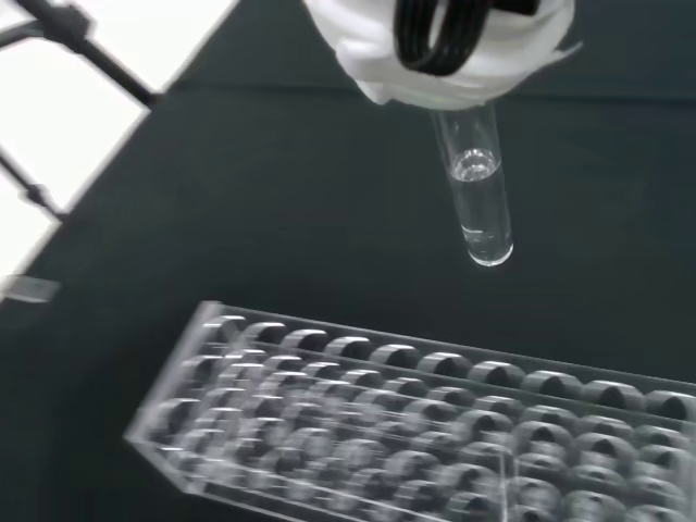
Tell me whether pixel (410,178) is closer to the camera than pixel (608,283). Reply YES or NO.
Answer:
NO
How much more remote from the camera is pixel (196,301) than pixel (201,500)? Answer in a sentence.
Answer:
In this image, pixel (196,301) is behind pixel (201,500) by roughly 9.4 cm.
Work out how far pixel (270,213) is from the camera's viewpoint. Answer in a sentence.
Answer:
The camera's distance to pixel (270,213) comes out to 49.9 cm.
